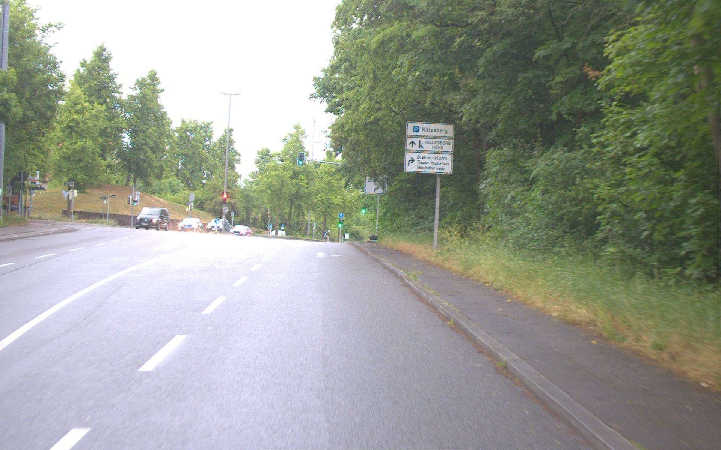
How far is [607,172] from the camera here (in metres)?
22.5

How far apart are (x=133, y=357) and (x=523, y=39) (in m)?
16.9

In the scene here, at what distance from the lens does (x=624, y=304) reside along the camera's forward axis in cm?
1396

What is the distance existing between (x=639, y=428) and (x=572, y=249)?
47.0 ft

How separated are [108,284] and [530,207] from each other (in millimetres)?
9158

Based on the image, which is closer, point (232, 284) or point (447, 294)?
point (447, 294)

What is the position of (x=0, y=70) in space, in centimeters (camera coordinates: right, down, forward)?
(-1605, -671, 5786)

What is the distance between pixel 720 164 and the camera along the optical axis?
55.4 feet

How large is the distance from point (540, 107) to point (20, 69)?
36430mm

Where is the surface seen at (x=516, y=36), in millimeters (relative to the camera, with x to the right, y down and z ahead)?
(3541, -4096, 28839)

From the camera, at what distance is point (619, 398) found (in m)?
9.56

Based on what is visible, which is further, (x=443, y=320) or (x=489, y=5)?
(x=489, y=5)

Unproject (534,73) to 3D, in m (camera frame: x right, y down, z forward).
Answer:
(3.65, -3.03, 26.58)

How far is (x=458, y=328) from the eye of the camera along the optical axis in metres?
15.8

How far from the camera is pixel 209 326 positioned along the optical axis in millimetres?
15252

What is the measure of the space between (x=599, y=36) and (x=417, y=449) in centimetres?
1836

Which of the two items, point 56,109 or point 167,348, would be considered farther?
point 56,109

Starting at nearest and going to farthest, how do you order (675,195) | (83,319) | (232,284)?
(83,319) < (675,195) < (232,284)

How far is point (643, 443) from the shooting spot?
7.78 m

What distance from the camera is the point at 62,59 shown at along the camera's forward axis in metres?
65.0

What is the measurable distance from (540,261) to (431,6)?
9213mm

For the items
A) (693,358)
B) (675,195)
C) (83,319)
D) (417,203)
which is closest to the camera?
(693,358)

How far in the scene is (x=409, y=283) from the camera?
80.1 ft
